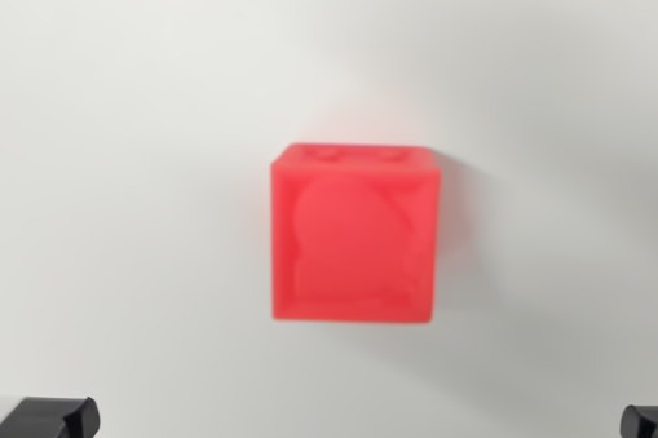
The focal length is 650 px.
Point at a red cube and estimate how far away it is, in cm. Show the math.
Location: (353, 207)
Endpoints: (273, 230), (436, 235)
Size in the image = √((436 − 273)² + (235 − 230)²) = 163 px
Physical size ≈ 5.2 cm
Distance = focal length × physical size ÷ size in the image = 650 × 5.2 ÷ 163 = 20.7 cm
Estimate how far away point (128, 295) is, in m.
0.27
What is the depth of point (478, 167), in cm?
25.7
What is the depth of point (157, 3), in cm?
23.9
